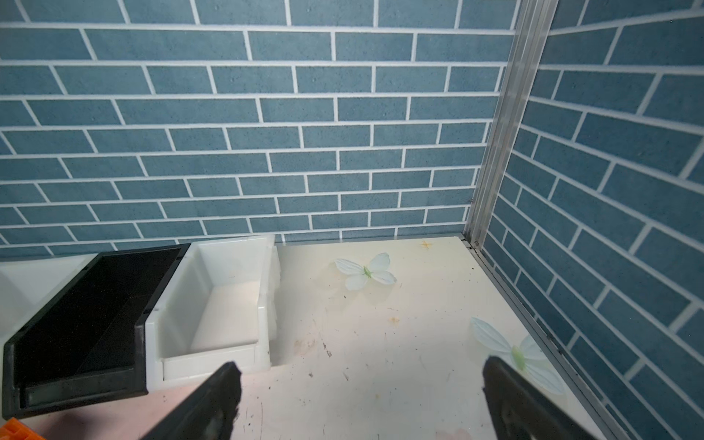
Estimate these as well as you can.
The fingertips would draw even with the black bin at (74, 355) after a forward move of 0.138 meters.
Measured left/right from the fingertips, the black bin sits 0.341 meters left.
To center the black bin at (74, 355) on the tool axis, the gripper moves 0.341 meters left and 0.173 meters down.
